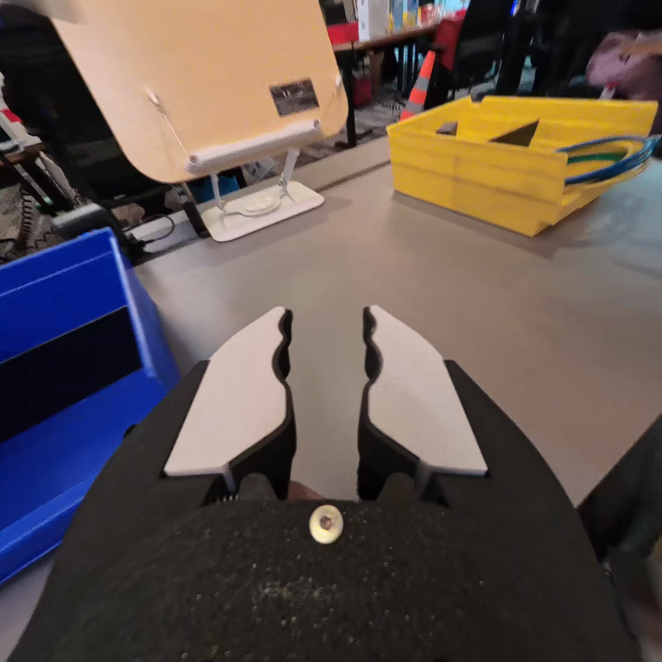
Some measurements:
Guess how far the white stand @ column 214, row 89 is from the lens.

~387 millimeters

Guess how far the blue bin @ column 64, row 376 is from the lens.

~266 millimeters

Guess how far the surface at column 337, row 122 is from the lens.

~453 millimeters

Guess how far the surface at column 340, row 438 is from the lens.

~228 millimeters

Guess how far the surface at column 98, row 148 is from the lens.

~1358 millimeters

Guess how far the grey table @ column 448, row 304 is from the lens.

~312 millimeters

